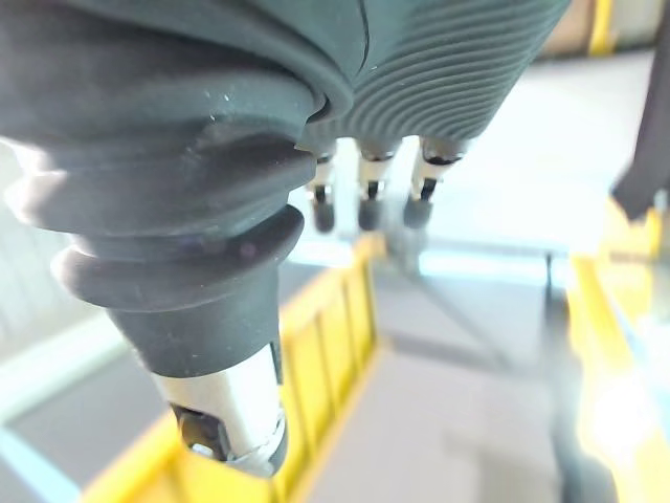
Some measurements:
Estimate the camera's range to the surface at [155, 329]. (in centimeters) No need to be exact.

Looks like 7 cm.

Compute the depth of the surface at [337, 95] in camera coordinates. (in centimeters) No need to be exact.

Roughly 6 cm.

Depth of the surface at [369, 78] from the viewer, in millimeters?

Maybe 80 mm.

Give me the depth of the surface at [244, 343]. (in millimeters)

Depth: 75 mm.

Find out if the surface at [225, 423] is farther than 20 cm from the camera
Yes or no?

No

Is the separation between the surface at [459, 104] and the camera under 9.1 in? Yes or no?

Yes

